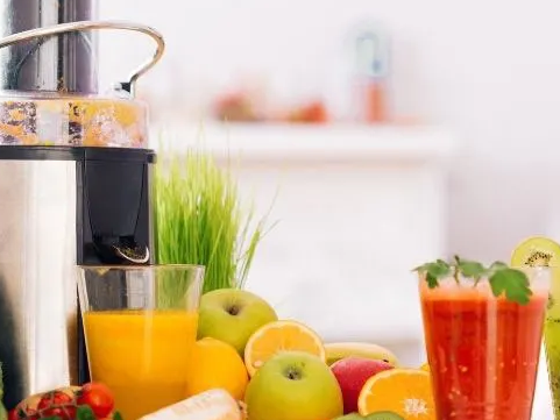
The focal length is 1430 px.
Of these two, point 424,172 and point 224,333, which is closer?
point 224,333

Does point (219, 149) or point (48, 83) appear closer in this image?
point (48, 83)

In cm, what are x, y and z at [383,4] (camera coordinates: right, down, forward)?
(40, -79, 545)

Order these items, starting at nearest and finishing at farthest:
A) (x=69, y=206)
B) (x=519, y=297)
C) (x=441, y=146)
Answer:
(x=519, y=297) < (x=69, y=206) < (x=441, y=146)

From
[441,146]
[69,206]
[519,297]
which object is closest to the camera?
[519,297]

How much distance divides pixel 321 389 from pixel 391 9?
14.0 ft

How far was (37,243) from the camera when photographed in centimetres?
138

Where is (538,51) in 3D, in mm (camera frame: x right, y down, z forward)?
(996, -610, 5519)

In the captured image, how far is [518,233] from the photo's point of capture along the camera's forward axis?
5525mm

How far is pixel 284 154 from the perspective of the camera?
495 centimetres

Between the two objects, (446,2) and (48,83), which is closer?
(48,83)

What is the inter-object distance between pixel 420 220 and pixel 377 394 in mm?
3717

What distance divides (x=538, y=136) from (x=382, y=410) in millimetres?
4388

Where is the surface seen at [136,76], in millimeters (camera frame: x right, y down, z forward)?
(-157, -146, 1558)

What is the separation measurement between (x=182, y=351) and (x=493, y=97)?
4322 mm

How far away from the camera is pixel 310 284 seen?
5032 millimetres

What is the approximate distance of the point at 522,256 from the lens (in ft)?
4.15

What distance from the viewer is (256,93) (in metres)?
5.30

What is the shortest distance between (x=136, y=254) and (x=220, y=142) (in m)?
3.66

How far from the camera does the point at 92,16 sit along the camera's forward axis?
1544 mm

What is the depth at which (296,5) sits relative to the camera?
5429 mm

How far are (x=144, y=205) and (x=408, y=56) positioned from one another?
4.05 metres

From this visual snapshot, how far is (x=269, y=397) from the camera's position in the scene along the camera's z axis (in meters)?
1.29
